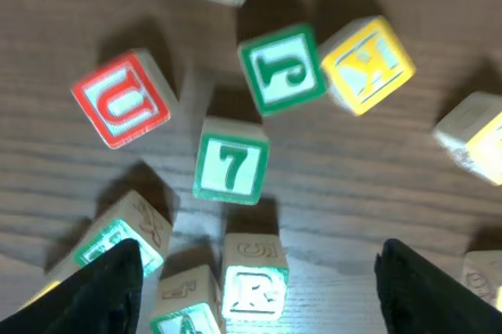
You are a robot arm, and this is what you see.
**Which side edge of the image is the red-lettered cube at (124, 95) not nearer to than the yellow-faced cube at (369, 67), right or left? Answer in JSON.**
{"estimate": "right"}

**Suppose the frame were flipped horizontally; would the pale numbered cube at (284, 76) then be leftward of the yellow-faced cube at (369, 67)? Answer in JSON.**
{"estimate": "no"}

